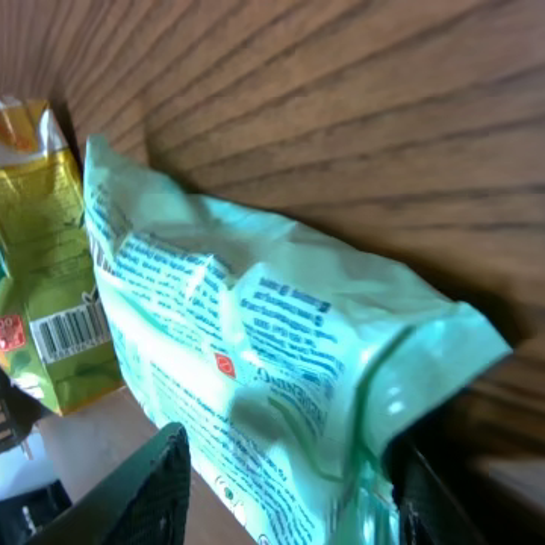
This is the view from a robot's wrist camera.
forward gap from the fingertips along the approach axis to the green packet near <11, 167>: 12.7 cm.
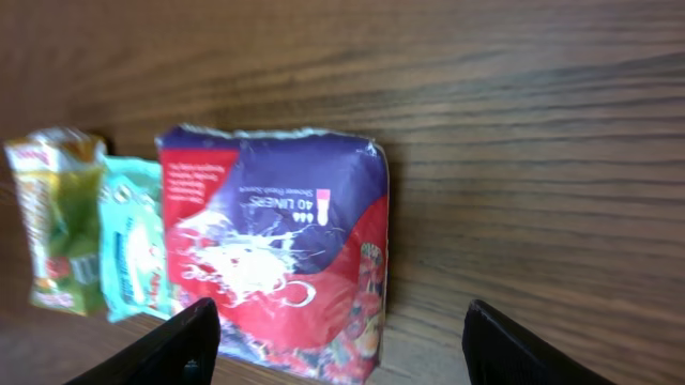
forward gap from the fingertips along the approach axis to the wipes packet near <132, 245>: 13.0 cm.
